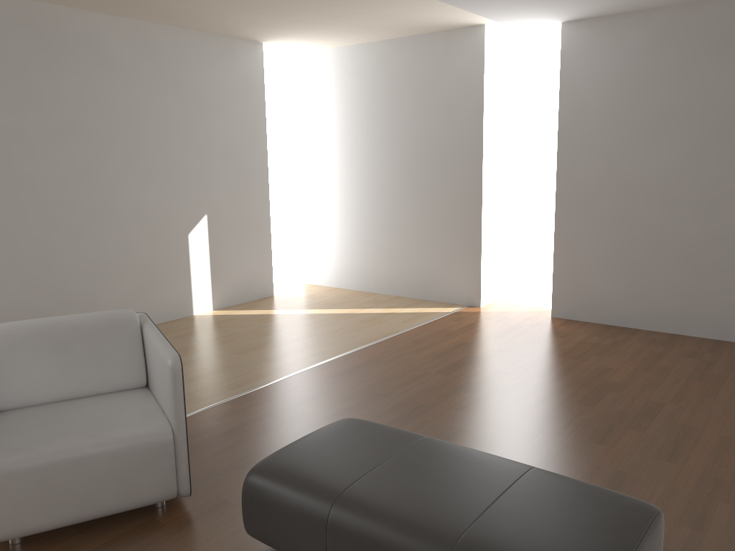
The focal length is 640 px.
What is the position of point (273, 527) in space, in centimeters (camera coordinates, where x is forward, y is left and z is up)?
(219, 32, -87)

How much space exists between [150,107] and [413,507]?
4549mm

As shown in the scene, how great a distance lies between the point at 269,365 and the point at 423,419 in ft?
4.60

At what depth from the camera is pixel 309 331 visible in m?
5.37

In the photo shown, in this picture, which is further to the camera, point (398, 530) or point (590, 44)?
point (590, 44)

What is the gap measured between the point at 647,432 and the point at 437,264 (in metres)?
3.29

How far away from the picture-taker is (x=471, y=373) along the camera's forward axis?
4.24 m

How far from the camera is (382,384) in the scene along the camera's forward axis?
13.3ft

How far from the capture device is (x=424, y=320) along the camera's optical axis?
18.6 feet

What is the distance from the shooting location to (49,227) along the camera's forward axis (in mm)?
4853

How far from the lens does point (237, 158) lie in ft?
20.6

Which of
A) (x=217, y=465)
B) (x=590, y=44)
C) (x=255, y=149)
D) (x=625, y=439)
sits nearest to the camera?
(x=217, y=465)

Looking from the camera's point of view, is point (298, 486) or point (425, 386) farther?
point (425, 386)

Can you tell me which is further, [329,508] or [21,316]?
[21,316]

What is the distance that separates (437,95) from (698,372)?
11.1 ft

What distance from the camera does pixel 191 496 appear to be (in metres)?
2.73

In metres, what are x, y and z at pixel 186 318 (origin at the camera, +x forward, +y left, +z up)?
(5.87, 1.67, -0.40)

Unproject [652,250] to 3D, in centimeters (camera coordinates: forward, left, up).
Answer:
(511, -229, 20)

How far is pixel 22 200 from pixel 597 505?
14.5 feet

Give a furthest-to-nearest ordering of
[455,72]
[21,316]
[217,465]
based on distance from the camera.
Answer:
1. [455,72]
2. [21,316]
3. [217,465]

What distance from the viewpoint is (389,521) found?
193cm

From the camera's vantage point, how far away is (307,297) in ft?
22.0

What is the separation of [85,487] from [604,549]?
1.83m
